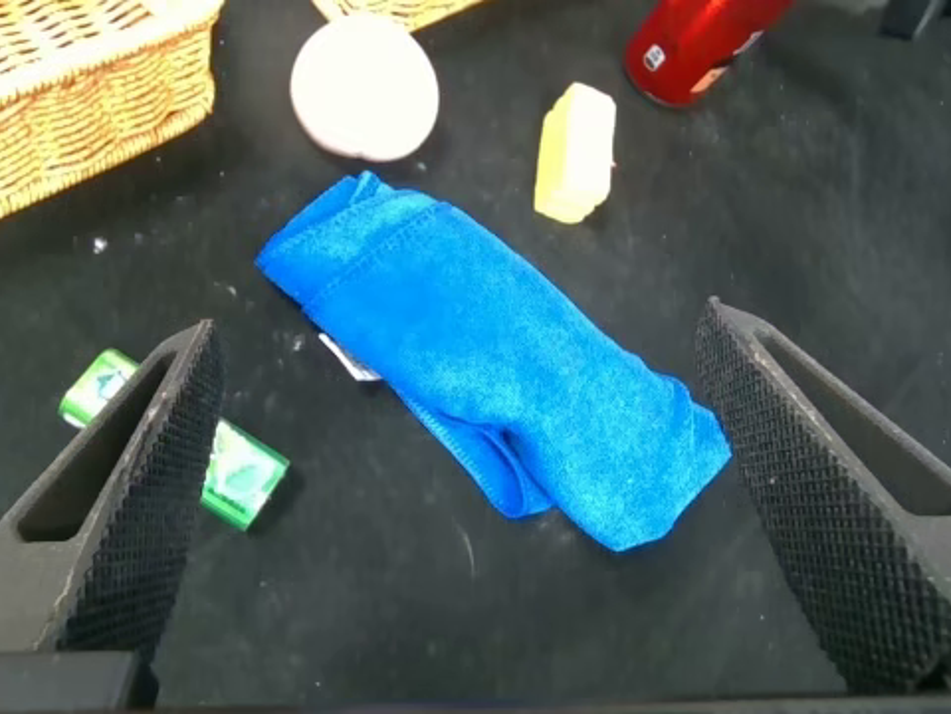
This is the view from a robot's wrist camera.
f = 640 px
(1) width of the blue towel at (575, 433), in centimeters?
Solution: ~8.1 centimeters.
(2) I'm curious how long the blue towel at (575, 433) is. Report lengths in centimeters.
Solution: ~19.6 centimeters.
